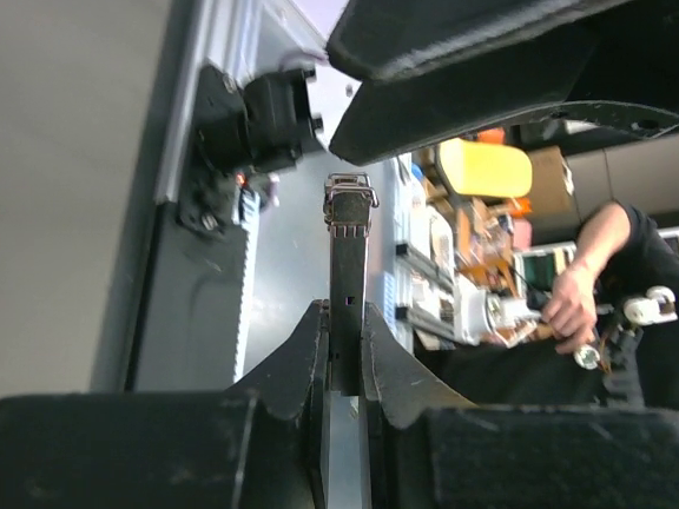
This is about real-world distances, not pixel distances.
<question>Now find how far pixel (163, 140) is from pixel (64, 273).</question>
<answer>17.2 cm</answer>
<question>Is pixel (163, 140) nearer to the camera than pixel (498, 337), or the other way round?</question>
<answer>pixel (163, 140)</answer>
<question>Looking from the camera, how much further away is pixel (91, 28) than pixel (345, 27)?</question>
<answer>32.0 cm</answer>
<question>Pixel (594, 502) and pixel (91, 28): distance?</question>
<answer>50.0 cm</answer>
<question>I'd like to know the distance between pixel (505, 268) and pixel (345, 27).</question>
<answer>353.9 cm</answer>
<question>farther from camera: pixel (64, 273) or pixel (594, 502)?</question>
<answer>pixel (64, 273)</answer>
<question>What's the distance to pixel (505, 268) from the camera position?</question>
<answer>340.5 cm</answer>
